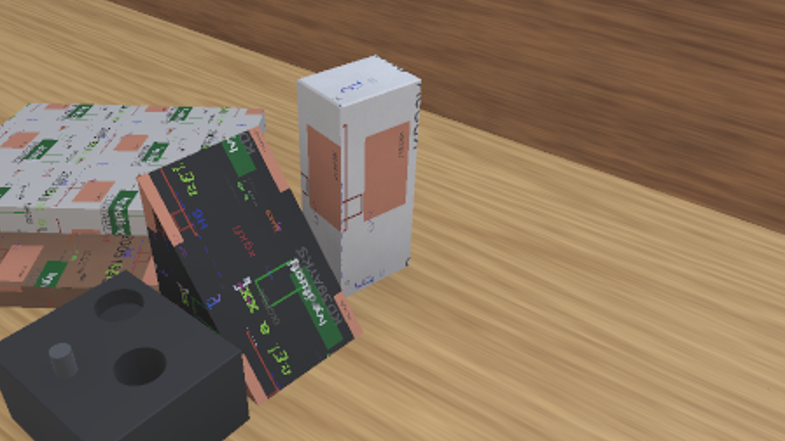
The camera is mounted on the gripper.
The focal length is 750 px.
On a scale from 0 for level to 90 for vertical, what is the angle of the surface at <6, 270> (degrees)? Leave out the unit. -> 0
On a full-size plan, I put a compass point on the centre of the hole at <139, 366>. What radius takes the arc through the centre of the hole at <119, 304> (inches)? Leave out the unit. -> 1.4
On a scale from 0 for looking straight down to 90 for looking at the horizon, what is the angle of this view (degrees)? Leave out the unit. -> 54
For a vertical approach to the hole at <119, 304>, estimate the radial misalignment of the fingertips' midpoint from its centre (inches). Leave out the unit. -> 6.2
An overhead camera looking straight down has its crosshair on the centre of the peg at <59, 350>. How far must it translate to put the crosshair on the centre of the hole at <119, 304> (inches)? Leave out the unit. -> 1.4
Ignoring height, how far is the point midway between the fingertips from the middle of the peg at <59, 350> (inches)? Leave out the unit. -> 5.5
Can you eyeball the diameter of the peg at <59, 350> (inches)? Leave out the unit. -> 0.3
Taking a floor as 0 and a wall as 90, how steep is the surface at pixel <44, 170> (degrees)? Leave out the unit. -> 8
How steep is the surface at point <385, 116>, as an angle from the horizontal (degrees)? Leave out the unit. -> 90
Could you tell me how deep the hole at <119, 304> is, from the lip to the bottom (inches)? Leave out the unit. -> 0.3
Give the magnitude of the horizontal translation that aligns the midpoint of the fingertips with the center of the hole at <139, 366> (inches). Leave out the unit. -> 4.8
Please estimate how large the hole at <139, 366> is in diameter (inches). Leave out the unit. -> 0.7
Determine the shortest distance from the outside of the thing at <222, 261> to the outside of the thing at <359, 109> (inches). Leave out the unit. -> 0.3
